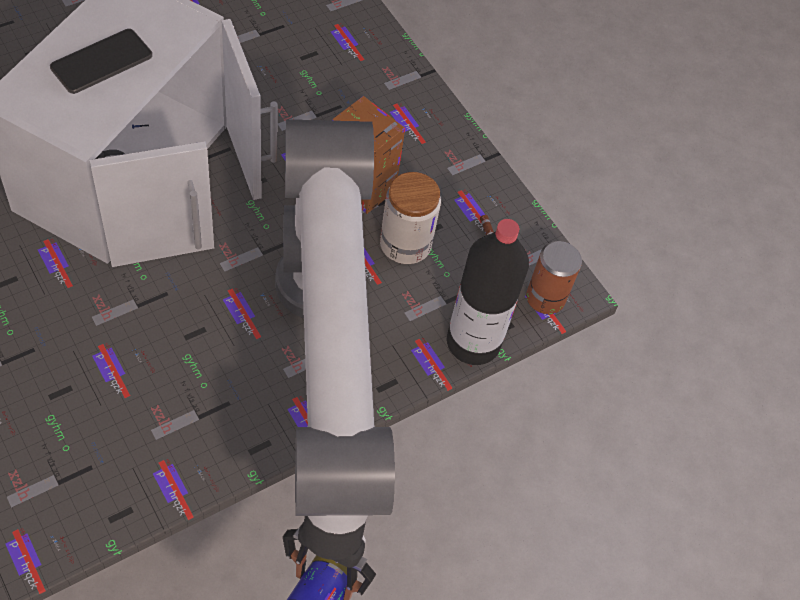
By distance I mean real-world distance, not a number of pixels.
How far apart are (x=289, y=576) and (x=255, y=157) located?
0.932 meters

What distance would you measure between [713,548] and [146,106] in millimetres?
1480

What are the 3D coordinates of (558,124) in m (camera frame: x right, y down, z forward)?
(0.420, -0.465, 3.037)

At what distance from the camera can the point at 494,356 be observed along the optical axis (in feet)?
5.914

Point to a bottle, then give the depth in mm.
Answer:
[488, 295], 1629 mm

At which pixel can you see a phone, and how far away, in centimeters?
[100,61], 170.6 centimeters

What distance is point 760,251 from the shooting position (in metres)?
2.879

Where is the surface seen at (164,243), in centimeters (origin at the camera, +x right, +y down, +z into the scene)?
(-37.3, -8.9, 181.5)

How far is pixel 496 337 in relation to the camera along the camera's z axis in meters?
1.738

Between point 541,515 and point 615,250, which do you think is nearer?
point 541,515

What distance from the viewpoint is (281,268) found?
5.970 feet

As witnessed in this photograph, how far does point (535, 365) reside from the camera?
264.2 centimetres

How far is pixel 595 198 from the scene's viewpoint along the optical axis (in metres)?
2.918

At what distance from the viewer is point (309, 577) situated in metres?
1.482

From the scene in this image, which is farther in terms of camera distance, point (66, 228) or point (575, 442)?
point (575, 442)

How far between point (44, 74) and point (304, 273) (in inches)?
22.81

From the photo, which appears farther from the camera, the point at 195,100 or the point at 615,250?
the point at 615,250

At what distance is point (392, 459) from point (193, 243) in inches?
27.00

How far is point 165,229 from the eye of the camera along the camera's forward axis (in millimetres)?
1785
